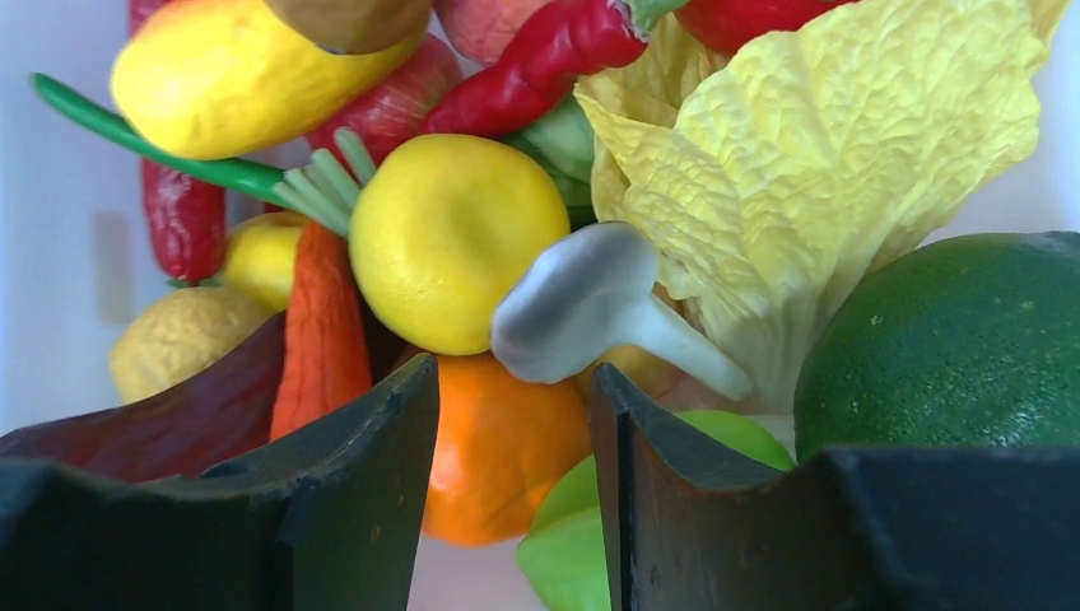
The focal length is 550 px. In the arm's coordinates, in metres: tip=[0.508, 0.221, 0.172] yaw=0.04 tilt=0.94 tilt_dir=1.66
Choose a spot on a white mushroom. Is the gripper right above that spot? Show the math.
White mushroom: at (580, 306)
Where the gripper would land: (515, 367)
Error right in the picture ≈ 0.019 m
Error up in the picture ≈ 0.017 m
Picture right, in the arm's axes = (cos(yaw), sin(yaw)) = (cos(0.04), sin(0.04)) = (0.999, 0.040)
Picture up, in the arm's axes = (-sin(yaw), cos(yaw)) = (-0.040, 0.999)
Move = error right × picture right + error up × picture up = 0.019 × (0.999, 0.040) + 0.017 × (-0.040, 0.999) = (0.018, 0.018) m
New position = tip + move = (0.508, 0.221) + (0.018, 0.018) = (0.526, 0.239) m
Distance to move = √(0.018² + 0.018²) = 0.025 m
Lined up (within 0.02 m)? 0.025 ≥ 0.02, so no
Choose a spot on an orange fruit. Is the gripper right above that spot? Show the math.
Orange fruit: at (503, 444)
Where the gripper would land: (515, 367)
Error right in the picture ≈ -0.007 m
Error up in the picture ≈ -0.027 m
Picture right, in the arm's axes = (cos(yaw), sin(yaw)) = (cos(0.04), sin(0.04)) = (0.999, 0.040)
Picture up, in the arm's axes = (-sin(yaw), cos(yaw)) = (-0.040, 0.999)
Move = error right × picture right + error up × picture up = -0.007 × (0.999, 0.040) + (-0.027) × (-0.040, 0.999) = (-0.006, -0.027) m
New position = tip + move = (0.508, 0.221) + (-0.006, -0.027) = (0.502, 0.194) m
Distance to move = √((-0.006)² + (-0.027)²) = 0.028 m
Lined up (within 0.02 m)? 0.028 ≥ 0.02, so no
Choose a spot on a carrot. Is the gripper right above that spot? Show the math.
Carrot: at (321, 331)
Where the gripper would land: (515, 367)
Error right in the picture ≈ -0.070 m
Error up in the picture ≈ 0.011 m
Picture right, in the arm's axes = (cos(yaw), sin(yaw)) = (cos(0.04), sin(0.04)) = (0.999, 0.040)
Picture up, in the arm's axes = (-sin(yaw), cos(yaw)) = (-0.040, 0.999)
Move = error right × picture right + error up × picture up = -0.070 × (0.999, 0.040) + 0.011 × (-0.040, 0.999) = (-0.070, 0.008) m
New position = tip + move = (0.508, 0.221) + (-0.070, 0.008) = (0.438, 0.229) m
Distance to move = √((-0.070)² + 0.008²) = 0.070 m
Lined up (within 0.02 m)? 0.070 ≥ 0.02, so no
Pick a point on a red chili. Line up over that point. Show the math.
Red chili: at (541, 51)
Where the gripper would land: (515, 367)
Error right in the picture ≈ 0.009 m
Error up in the picture ≈ 0.091 m
Picture right, in the arm's axes = (cos(yaw), sin(yaw)) = (cos(0.04), sin(0.04)) = (0.999, 0.040)
Picture up, in the arm's axes = (-sin(yaw), cos(yaw)) = (-0.040, 0.999)
Move = error right × picture right + error up × picture up = 0.009 × (0.999, 0.040) + 0.091 × (-0.040, 0.999) = (0.005, 0.091) m
New position = tip + move = (0.508, 0.221) + (0.005, 0.091) = (0.513, 0.312) m
Distance to move = √(0.005² + 0.091²) = 0.091 m
Lined up before the move (within 0.02 m)? 0.091 ≥ 0.02, so no
